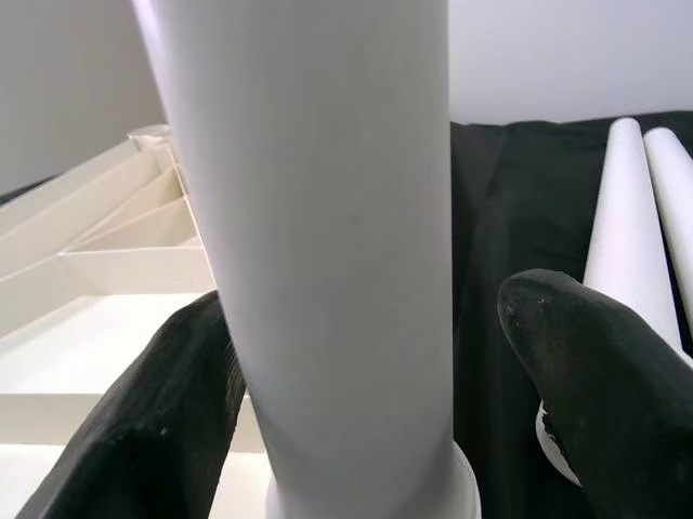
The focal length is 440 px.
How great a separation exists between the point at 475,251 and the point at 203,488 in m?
0.204

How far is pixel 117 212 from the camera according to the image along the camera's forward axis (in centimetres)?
33.3

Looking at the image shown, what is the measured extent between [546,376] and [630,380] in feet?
0.070

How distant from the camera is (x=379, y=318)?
0.062m

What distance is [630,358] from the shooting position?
0.063 m

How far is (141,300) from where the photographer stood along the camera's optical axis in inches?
10.61

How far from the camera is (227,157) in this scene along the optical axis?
2.10 inches

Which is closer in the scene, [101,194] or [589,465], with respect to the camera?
[589,465]

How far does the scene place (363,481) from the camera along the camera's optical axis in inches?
2.90

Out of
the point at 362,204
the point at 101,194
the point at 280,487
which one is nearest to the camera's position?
the point at 362,204

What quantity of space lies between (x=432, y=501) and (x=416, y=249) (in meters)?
0.052

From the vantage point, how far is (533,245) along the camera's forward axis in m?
0.245

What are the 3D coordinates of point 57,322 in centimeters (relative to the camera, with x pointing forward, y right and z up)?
(25.5, -17.3, -4.0)

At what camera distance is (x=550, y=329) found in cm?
7.8

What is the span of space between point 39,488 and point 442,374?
0.061 metres

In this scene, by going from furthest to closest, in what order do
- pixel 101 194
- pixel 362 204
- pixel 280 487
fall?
pixel 101 194
pixel 280 487
pixel 362 204

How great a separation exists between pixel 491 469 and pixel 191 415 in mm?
95

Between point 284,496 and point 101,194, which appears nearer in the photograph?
point 284,496

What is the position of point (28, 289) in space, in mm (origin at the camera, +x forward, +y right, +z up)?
(262, -195, -20)

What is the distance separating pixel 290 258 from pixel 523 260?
204mm

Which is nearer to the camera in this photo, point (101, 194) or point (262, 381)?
point (262, 381)

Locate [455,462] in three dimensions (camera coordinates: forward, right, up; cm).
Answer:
(8.8, 2.2, -4.2)

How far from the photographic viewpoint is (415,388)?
0.071m
